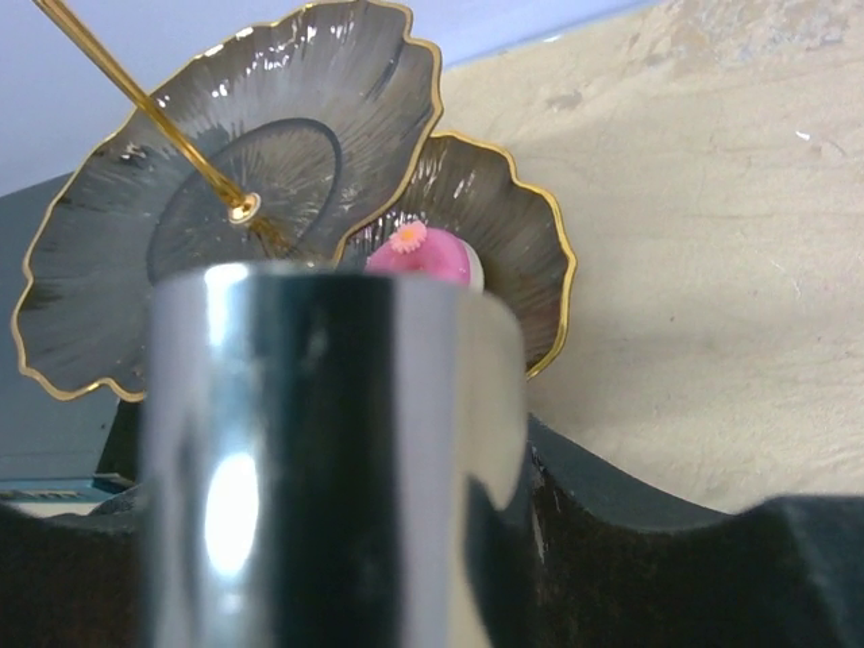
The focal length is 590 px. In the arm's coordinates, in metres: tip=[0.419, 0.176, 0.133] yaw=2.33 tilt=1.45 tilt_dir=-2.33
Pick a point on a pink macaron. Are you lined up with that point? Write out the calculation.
Pink macaron: pixel (425, 250)
Spot straight below the gripper: (525, 513)
Offset right in the image ≈ -0.027 m
Offset up in the image ≈ 0.126 m
Image right, in the arm's axes = (cos(yaw), sin(yaw)) = (cos(2.33), sin(2.33)) = (-0.688, 0.725)
Image up, in the arm's axes = (-sin(yaw), cos(yaw)) = (-0.725, -0.688)
Move = offset right × image right + offset up × image up = -0.027 × (-0.688, 0.725) + 0.126 × (-0.725, -0.688) = (-0.073, -0.106) m
Target = tip + move = (0.419, 0.176) + (-0.073, -0.106) = (0.346, 0.070) m
Distance to move = √((-0.073)² + (-0.106)²) = 0.129 m
Lined up (within 0.02 m)? 0.129 ≥ 0.02, so no
